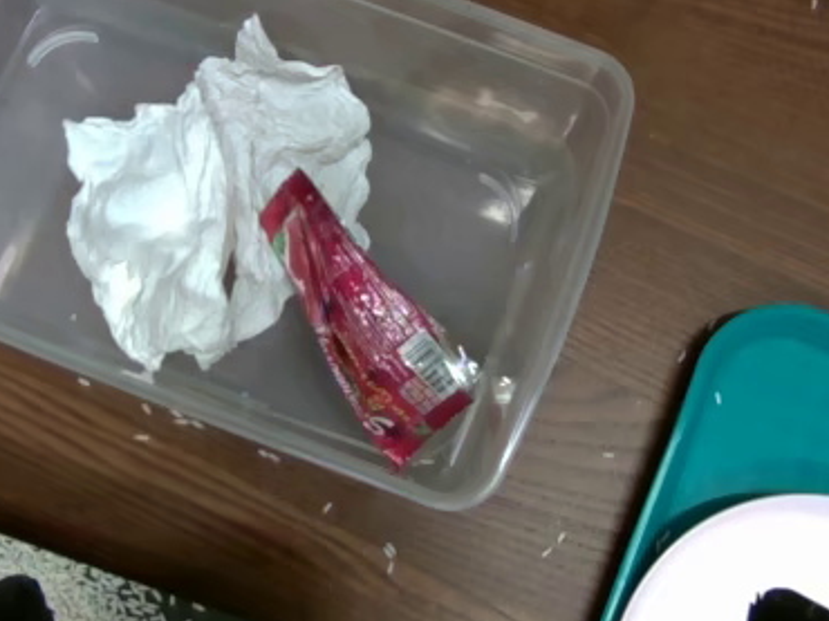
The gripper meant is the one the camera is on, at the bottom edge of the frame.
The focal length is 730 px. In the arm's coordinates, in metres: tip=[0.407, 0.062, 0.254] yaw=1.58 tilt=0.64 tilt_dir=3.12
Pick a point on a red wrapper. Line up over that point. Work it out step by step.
Red wrapper: at (402, 373)
Where the gripper would land: (384, 531)
Error right in the picture ≈ 0.007 m
Error up in the picture ≈ 0.074 m
Picture right, in the arm's axes = (cos(yaw), sin(yaw)) = (cos(1.58), sin(1.58)) = (-0.009, 1.000)
Picture up, in the arm's axes = (-sin(yaw), cos(yaw)) = (-1.000, -0.009)
Move = error right × picture right + error up × picture up = 0.007 × (-0.009, 1.000) + 0.074 × (-1.000, -0.009) = (-0.074, 0.006) m
Target = tip + move = (0.407, 0.062) + (-0.074, 0.006) = (0.333, 0.068) m
Length of the move = √((-0.074)² + 0.006²) = 0.074 m
Lined up to begin with (within 0.02 m)? 0.074 ≥ 0.02, so no
